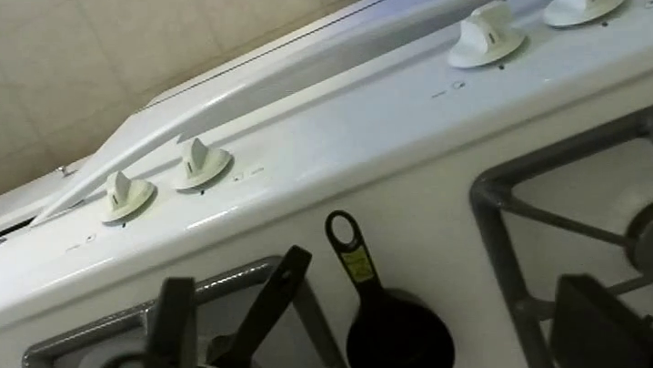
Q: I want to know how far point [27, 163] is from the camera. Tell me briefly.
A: 144.8 cm.
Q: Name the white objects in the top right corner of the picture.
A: They are stove control knobs.
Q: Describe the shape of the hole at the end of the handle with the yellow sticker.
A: The hole is an oval.
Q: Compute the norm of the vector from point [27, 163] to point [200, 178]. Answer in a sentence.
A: I get 106.9 cm.
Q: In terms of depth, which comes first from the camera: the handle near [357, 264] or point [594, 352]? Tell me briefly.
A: Looks like point [594, 352].
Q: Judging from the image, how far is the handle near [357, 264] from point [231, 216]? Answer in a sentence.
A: I get 10.2 cm.
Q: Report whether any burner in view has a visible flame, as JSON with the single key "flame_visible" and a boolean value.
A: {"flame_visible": false}
